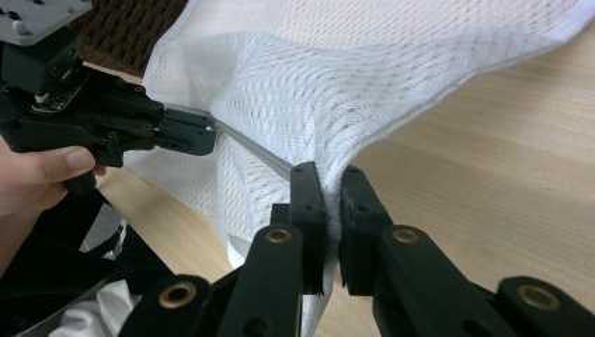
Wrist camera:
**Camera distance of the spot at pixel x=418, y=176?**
17.8 cm

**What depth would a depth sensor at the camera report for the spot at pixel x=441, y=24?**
19.1 cm

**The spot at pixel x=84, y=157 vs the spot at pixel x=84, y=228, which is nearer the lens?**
the spot at pixel x=84, y=157

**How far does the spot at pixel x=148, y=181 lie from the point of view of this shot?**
32.3 cm

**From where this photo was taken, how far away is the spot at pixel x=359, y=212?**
7.4 cm

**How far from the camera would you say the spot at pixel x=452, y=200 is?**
16.5 cm

